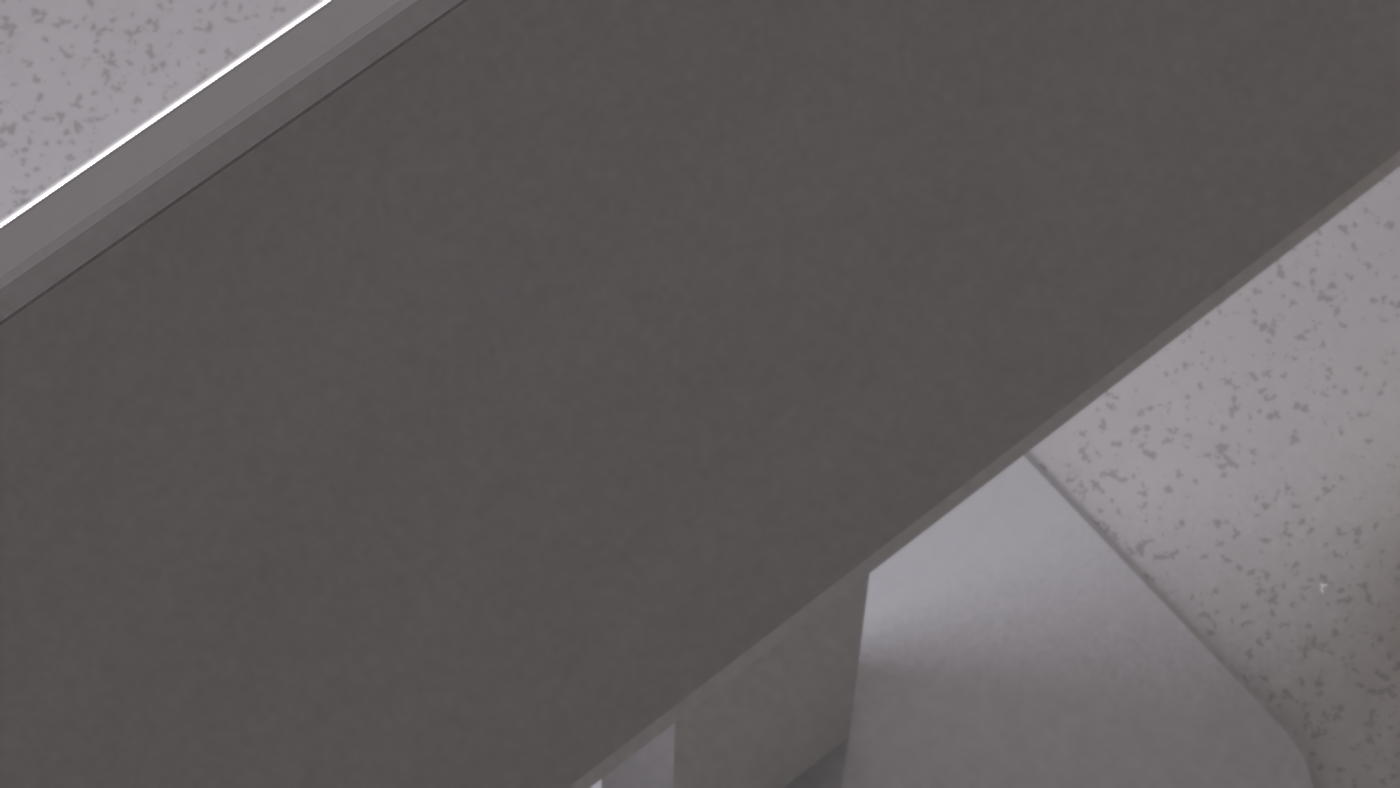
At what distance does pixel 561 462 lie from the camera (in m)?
0.805

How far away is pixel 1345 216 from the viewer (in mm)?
1172

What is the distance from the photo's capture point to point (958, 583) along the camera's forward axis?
3.656 ft

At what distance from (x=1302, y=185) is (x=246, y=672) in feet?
0.992

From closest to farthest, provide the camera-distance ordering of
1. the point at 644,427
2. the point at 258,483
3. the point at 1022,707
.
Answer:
the point at 258,483
the point at 644,427
the point at 1022,707

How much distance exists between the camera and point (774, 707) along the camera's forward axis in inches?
40.84

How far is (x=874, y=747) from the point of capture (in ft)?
3.593

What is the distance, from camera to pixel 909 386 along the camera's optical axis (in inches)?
35.56

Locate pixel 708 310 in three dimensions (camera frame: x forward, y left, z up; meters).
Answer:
(0.800, -0.001, 0.014)

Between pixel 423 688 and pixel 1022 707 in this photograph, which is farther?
pixel 1022 707

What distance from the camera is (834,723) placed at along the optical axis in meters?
1.080

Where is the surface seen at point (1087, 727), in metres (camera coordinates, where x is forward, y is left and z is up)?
(1.098, -0.092, -0.079)

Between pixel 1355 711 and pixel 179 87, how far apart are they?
0.335 metres

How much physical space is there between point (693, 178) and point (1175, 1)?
13.3 cm

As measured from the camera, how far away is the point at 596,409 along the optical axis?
79.8 centimetres

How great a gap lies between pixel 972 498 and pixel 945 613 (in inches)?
1.23

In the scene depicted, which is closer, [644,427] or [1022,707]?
[644,427]

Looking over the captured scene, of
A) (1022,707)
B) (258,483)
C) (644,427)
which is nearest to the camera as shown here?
(258,483)

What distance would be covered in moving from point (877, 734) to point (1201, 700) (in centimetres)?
7.8

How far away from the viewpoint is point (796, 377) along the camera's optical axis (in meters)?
0.855

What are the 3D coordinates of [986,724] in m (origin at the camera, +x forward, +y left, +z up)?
(1.098, -0.068, -0.078)

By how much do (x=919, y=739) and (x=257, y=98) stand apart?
1.622 feet
